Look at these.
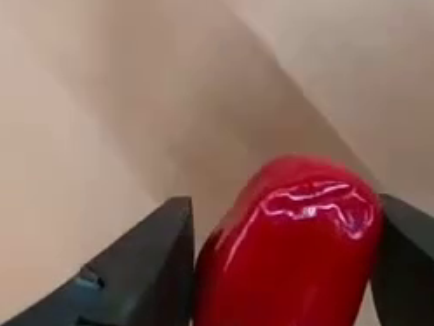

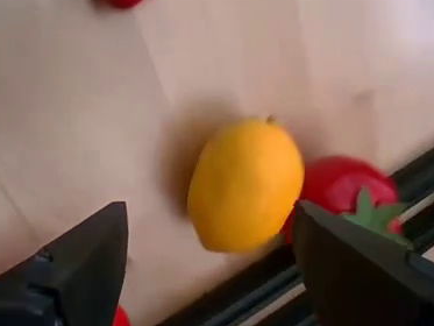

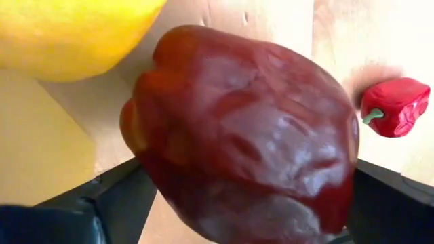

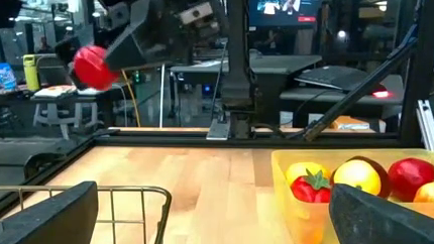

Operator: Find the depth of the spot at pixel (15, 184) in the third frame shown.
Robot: The spot at pixel (15, 184) in the third frame shown sits about 13.0 cm away.
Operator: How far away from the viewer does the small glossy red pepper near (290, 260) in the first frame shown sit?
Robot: Somewhere near 9.2 cm.
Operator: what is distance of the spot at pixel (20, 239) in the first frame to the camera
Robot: Maybe 17.7 cm.
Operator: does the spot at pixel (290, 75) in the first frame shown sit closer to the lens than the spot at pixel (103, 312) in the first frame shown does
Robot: No.
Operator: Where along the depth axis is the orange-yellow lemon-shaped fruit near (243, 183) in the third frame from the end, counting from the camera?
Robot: Approximately 19.3 cm.
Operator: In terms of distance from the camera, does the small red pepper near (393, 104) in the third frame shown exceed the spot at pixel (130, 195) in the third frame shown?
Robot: Yes.
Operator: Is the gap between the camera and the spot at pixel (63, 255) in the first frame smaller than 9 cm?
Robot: No.
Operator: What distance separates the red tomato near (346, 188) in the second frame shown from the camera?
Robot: 22.7 cm.
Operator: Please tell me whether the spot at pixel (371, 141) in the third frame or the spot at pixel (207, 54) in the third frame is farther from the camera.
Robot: The spot at pixel (371, 141) in the third frame, by depth.
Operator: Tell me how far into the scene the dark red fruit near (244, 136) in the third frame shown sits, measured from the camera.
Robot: Estimated at 6.2 cm.
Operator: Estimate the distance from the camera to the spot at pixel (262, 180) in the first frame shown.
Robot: Estimated at 10.1 cm.
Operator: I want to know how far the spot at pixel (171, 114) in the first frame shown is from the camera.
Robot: It's roughly 14.6 cm from the lens.
